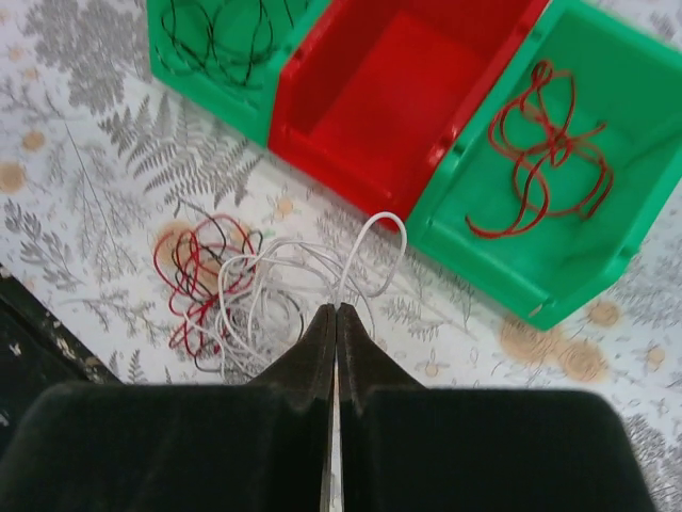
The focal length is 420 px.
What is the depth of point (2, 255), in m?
0.368
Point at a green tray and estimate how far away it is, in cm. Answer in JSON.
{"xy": [544, 272], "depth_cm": 31.2}
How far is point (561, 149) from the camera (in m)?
0.322
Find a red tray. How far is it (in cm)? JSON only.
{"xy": [382, 85], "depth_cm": 34.6}
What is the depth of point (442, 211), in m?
0.324
